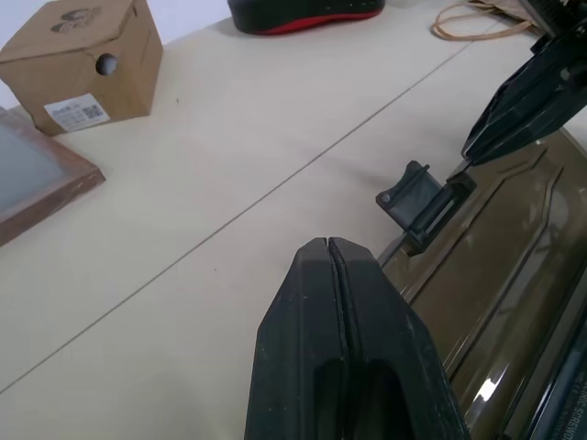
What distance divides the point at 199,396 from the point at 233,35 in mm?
519

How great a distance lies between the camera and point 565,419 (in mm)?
141

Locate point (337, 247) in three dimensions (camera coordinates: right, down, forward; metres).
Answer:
(0.011, 0.006, 0.084)

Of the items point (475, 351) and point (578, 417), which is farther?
point (475, 351)

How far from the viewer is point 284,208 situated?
264mm

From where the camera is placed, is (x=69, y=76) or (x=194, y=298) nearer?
(x=194, y=298)

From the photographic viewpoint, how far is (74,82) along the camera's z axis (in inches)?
13.92

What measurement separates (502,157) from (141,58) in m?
0.40

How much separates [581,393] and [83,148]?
423mm

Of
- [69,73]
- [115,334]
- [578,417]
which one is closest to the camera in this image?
[578,417]

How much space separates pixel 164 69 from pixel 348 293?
0.51 m

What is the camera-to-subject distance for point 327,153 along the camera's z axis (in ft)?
1.00

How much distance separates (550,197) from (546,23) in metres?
0.09

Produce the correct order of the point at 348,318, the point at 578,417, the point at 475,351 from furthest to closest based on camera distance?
1. the point at 475,351
2. the point at 578,417
3. the point at 348,318

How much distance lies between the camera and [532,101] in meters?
0.17

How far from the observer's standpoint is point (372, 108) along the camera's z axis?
348mm

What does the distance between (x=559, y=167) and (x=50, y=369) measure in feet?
1.03

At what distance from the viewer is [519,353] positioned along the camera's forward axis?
0.17m

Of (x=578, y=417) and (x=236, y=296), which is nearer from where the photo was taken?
(x=578, y=417)

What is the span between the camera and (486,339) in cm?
17.1

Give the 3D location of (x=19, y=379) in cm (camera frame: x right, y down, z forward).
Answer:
(-14.9, 8.5, 19.5)

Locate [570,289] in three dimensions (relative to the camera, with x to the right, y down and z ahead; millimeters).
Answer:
(146, 34, 184)

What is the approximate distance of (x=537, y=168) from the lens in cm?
20.3
